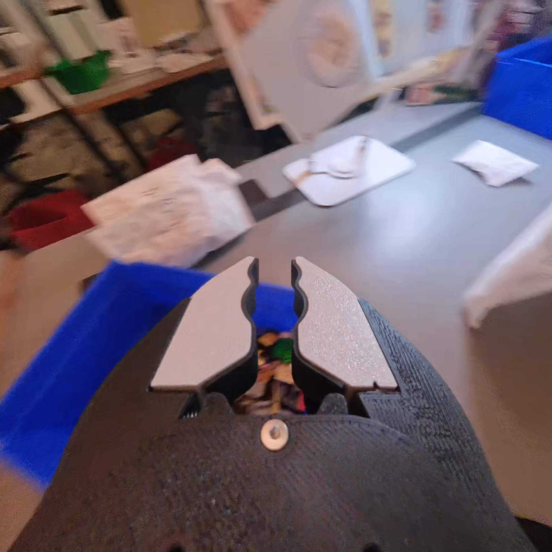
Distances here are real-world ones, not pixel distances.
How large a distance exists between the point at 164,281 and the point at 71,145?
3559 mm

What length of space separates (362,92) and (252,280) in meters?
0.31

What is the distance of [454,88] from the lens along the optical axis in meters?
0.55

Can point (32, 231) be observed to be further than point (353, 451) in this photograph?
Yes

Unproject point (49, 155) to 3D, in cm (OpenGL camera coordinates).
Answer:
(-254.2, 135.7, -260.0)

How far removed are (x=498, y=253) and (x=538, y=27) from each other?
0.51m

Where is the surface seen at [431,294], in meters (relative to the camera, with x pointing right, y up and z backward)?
(0.216, -0.025, -0.322)

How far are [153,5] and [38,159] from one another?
2.58 m

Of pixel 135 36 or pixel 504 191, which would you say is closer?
pixel 504 191

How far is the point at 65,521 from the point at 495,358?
1.228ft

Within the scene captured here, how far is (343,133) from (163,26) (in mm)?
1281

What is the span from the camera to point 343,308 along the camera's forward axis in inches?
3.56

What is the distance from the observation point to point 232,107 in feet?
7.81

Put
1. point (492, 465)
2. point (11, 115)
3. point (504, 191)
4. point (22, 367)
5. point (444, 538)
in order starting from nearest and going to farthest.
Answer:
1. point (444, 538)
2. point (492, 465)
3. point (22, 367)
4. point (504, 191)
5. point (11, 115)

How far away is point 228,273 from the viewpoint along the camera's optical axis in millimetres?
110

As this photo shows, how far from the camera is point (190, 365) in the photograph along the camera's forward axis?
68 millimetres

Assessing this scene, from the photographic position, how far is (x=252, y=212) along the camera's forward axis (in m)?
0.47

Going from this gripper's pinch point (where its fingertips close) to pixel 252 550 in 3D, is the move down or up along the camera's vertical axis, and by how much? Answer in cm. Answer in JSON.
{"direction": "down", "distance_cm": 5.2}

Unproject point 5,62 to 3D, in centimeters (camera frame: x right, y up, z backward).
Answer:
(-118.9, 93.6, -101.6)

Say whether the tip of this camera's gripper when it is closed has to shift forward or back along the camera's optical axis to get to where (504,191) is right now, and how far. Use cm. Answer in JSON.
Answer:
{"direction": "forward", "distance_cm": 25.6}

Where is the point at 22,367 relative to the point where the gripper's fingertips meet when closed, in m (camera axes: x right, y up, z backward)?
(-0.385, -0.148, -0.208)

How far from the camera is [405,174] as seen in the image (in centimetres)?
46.3

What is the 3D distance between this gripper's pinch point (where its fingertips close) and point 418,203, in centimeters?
39.1

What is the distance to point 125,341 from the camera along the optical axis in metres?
0.33

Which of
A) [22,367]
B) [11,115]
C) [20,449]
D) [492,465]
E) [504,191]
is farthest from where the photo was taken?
[11,115]

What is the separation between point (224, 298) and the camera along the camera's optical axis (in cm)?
9.4

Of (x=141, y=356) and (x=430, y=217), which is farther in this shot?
(x=430, y=217)
